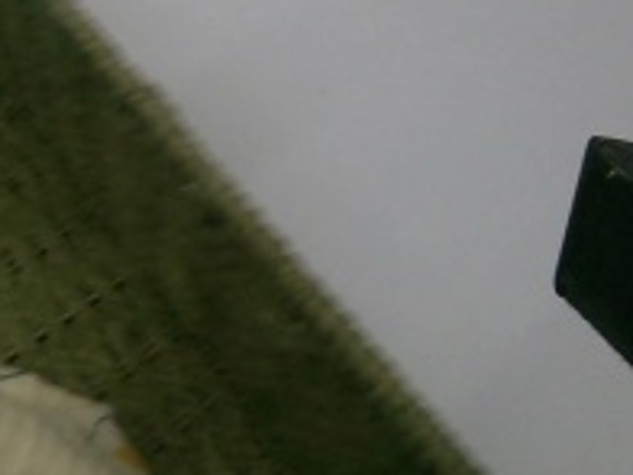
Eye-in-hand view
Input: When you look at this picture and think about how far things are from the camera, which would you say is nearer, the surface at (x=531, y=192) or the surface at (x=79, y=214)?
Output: The surface at (x=79, y=214)
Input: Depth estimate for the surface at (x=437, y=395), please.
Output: ~245 millimetres
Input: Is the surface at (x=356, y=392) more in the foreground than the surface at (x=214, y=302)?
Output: Yep
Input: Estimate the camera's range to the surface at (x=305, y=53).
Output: ~280 millimetres
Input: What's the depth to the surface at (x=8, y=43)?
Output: ~190 millimetres
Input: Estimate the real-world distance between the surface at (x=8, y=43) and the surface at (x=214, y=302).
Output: ~99 millimetres
